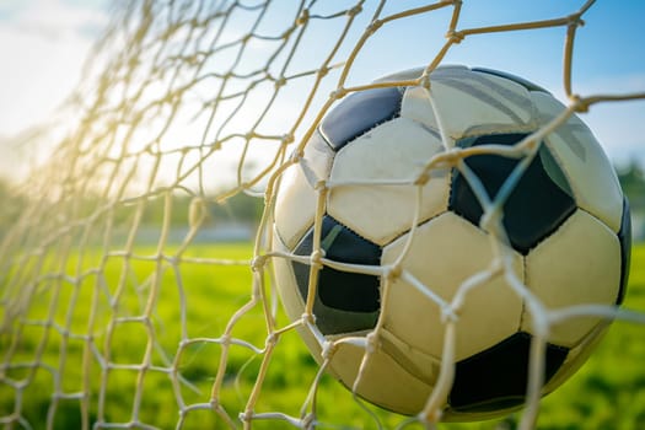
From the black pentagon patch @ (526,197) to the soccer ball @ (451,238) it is 5.0 cm.
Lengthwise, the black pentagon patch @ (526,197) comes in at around 7.7 cm.
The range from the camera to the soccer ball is 55.9 cm.
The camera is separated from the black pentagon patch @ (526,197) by 56.4 cm.
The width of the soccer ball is 21.4 cm.
